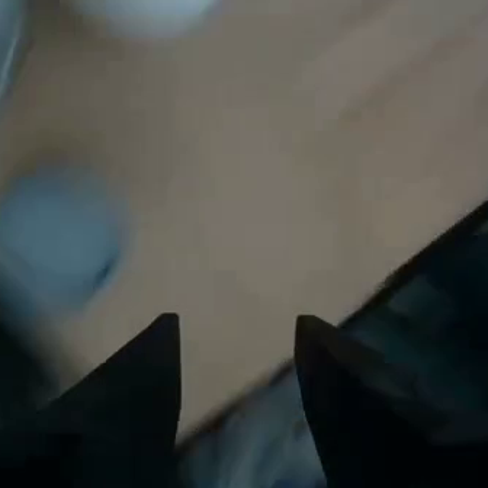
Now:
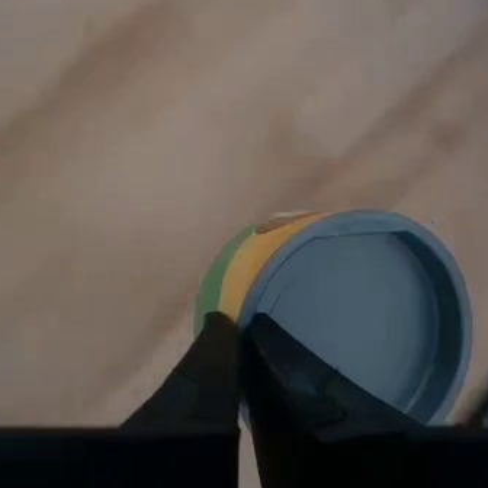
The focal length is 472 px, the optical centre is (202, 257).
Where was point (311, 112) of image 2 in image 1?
out of view
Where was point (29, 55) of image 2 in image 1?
out of view
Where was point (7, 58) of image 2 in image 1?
out of view
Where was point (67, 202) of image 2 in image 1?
out of view
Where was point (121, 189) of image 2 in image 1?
out of view
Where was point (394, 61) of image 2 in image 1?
out of view
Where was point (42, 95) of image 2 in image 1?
out of view
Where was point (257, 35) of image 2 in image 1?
out of view
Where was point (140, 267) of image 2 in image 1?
out of view
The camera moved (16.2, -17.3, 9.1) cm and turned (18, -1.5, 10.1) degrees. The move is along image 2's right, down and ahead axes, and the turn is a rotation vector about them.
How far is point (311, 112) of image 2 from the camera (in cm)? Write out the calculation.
Same point in image 1: out of view, so can't triangulate
Depth ≈ 28.3 cm
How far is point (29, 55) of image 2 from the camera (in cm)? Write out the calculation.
Same point in image 1: out of view, so can't triangulate
Depth ≈ 23.3 cm
